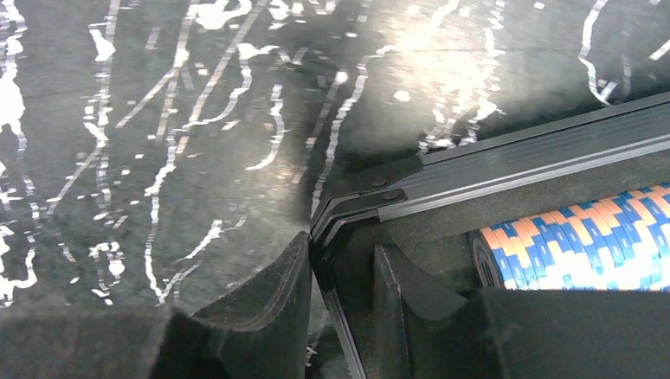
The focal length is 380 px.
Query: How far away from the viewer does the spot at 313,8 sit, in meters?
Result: ~0.147 meters
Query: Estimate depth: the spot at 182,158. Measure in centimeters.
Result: ~17.0 centimeters
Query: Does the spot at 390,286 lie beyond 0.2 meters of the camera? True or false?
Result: false
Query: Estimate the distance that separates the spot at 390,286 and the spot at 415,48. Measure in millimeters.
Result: ~105 millimeters
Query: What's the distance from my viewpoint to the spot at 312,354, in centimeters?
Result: ~21.0 centimeters
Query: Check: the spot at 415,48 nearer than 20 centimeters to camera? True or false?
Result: true
